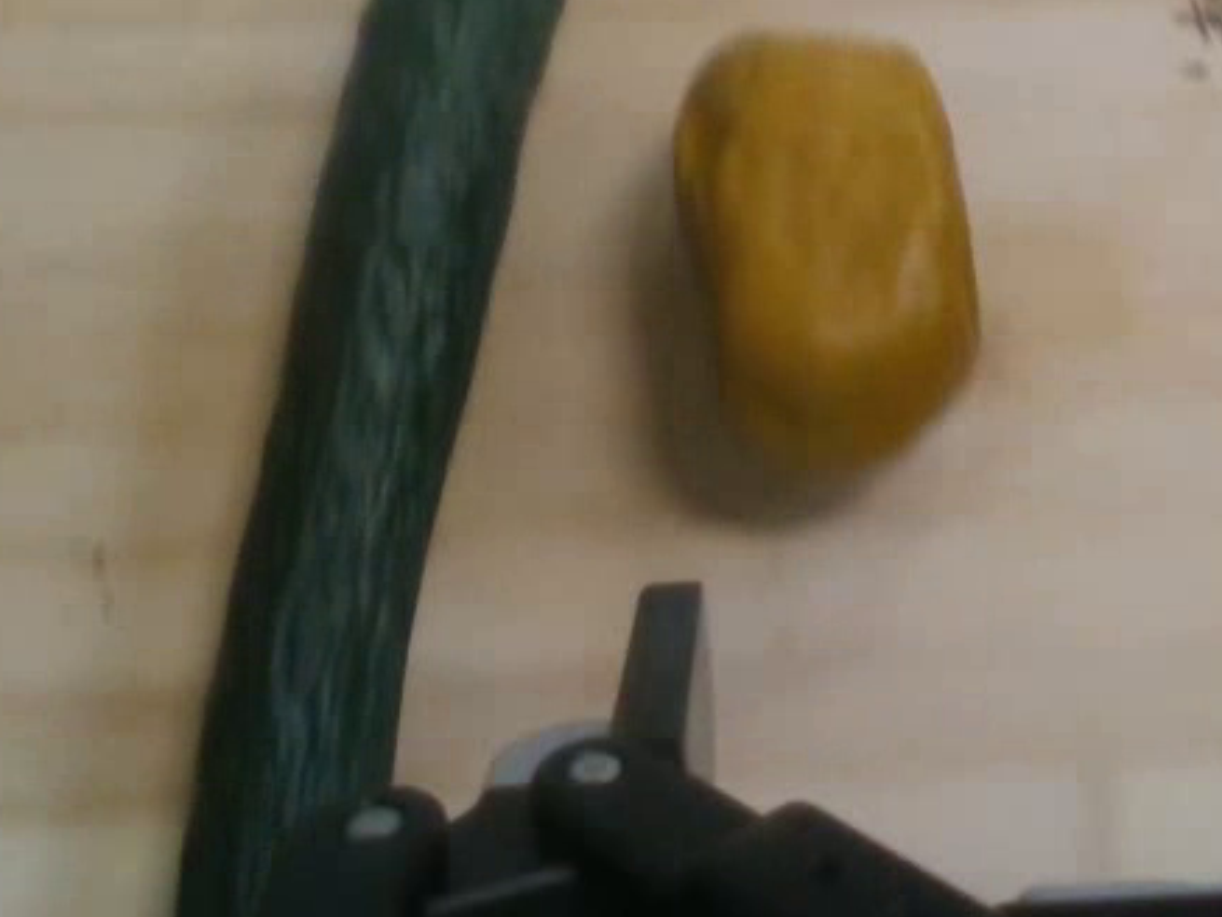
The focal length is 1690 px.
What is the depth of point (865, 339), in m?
0.309
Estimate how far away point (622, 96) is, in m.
0.391
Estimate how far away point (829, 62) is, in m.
0.335
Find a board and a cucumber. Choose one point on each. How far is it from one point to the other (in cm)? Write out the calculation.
Board: at (1156, 507), depth: about 35.3 cm
Cucumber: at (387, 392), depth: about 32.0 cm
Difference in the image plane: about 15.5 cm
Depth difference = 35.3 - 32.0 = 3.3 cm
Straight-line distance = sqrt(difference in the image plane^2 + depth difference^2) = sqrt(15.5^2 + 3.3^2) = 15.8 cm
